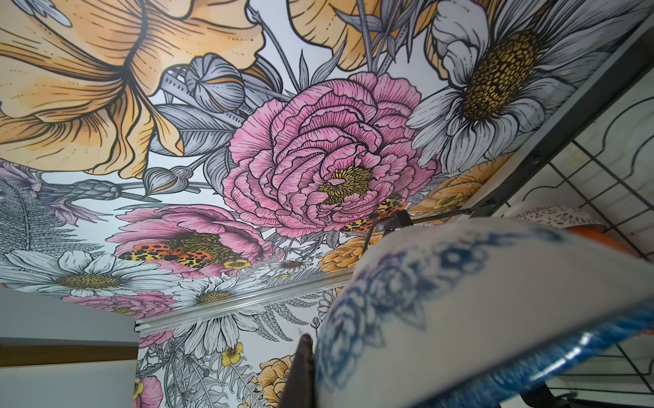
Q1. What depth would a depth sensor at the camera report for the point at <110, 141>? In cm, please. Leave out the unit.
A1. 23.2

Q2. What's the z-distance of the point at <251, 46> from the camera? In cm, please. Leave out the unit.
A2. 18.9

Q3. What's the range from the camera to the point at <280, 175>? In cm, please. Leave out the unit.
A3. 33.0

Q4. I'd like the distance from the camera to the point at <486, 141>. In cm, please. Leave out the unit.
A4. 36.4

Q5. which is nearer, the point at <355, 111> or the point at <95, 83>
A5. point at <95, 83>

Q6. Depth estimate for the point at <88, 183>, please. In cm, please. Leave out the unit.
A6. 26.9

